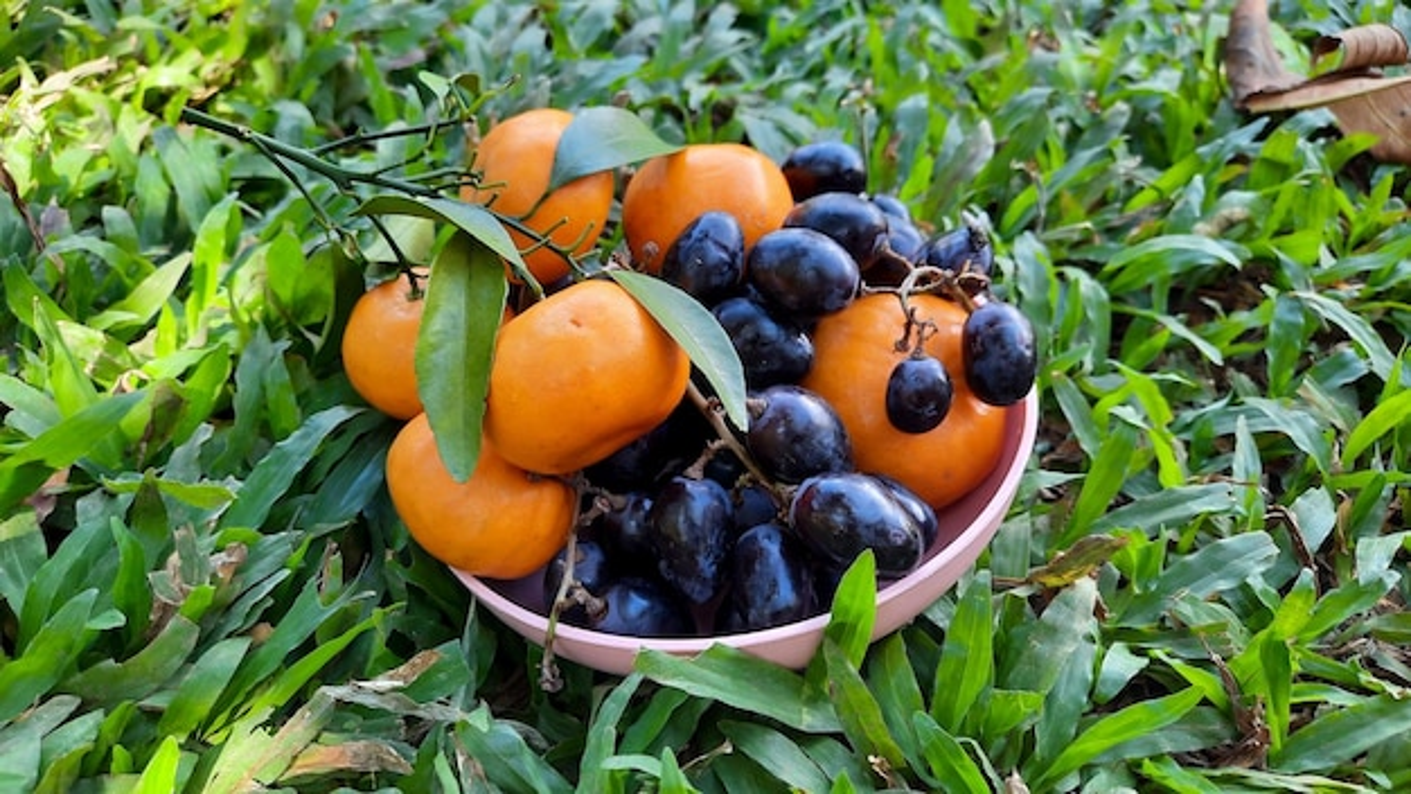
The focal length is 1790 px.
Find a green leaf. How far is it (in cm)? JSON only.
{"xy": [458, 348], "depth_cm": 47.4}
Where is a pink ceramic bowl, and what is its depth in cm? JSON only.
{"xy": [805, 632], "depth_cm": 48.1}
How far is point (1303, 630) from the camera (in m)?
0.530
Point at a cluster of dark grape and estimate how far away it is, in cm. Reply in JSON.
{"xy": [792, 450], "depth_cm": 47.9}
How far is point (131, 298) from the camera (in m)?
0.626
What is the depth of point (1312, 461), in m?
0.588
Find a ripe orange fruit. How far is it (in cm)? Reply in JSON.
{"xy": [864, 398], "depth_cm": 51.2}
